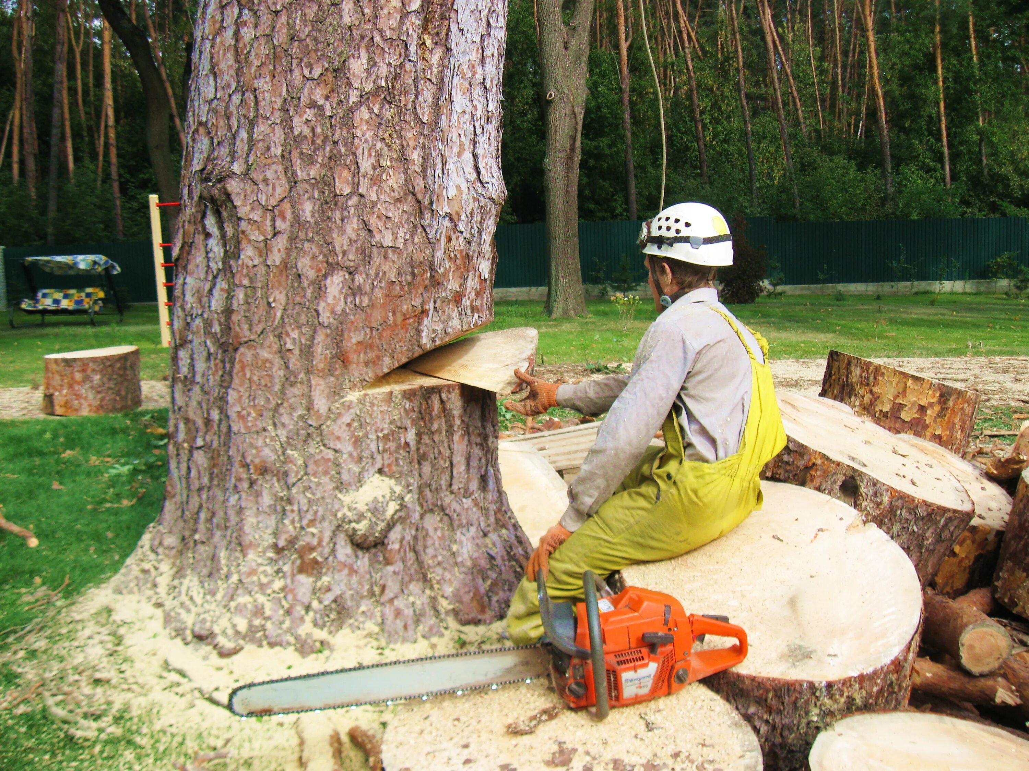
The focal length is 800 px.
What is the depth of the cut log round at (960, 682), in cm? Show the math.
Endpoints: (912, 672), (1021, 700)
True size ≈ 39.1 cm
Apparent size = √((1021 - 912)² + (700 - 672)²) = 113 px
Depth = focal length × true size / apparent size = 800 × 39.1 / 113 = 276.8 cm
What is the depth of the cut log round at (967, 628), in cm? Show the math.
Endpoints: (924, 596), (1010, 654)
True size ≈ 36.1 cm
Apparent size = √((1010 - 924)² + (654 - 596)²) = 104 px
Depth = focal length × true size / apparent size = 800 × 36.1 / 104 = 277.7 cm
